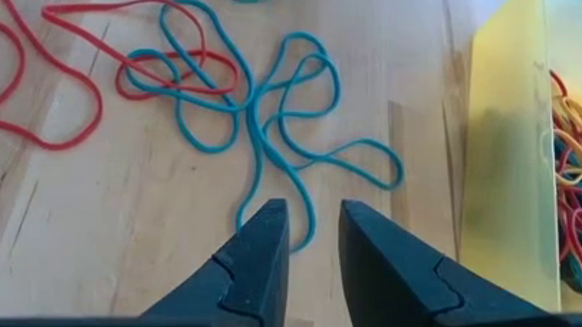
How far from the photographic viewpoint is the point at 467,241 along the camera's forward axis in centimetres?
26.5

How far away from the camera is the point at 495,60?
0.311 meters

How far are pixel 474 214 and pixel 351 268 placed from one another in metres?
0.196

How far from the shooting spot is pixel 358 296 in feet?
0.304

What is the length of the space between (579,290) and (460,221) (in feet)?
0.256

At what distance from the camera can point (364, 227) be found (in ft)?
0.298

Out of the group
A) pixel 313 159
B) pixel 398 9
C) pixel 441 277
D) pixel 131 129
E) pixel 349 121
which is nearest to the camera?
pixel 441 277

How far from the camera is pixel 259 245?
80 millimetres

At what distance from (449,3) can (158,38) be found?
0.233m

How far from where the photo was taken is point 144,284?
0.626ft

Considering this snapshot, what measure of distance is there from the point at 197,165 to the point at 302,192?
0.054 metres

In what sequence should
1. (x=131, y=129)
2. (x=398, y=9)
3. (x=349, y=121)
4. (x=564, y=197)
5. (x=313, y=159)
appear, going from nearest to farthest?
(x=131, y=129) < (x=313, y=159) < (x=349, y=121) < (x=564, y=197) < (x=398, y=9)

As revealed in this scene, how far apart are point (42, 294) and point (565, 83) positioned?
39.7cm

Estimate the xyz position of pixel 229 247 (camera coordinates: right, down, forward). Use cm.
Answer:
(-1.0, 1.4, 7.9)

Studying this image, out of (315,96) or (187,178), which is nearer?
(187,178)

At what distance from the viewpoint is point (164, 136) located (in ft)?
0.711

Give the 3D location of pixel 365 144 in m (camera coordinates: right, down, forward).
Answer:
(0.042, -0.011, 0.269)

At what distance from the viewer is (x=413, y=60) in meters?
0.314

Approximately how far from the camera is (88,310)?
178mm

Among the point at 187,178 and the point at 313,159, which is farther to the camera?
the point at 313,159

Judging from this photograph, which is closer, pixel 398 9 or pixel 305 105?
pixel 305 105

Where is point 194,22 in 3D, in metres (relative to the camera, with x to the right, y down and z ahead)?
(-0.052, -0.076, 0.247)
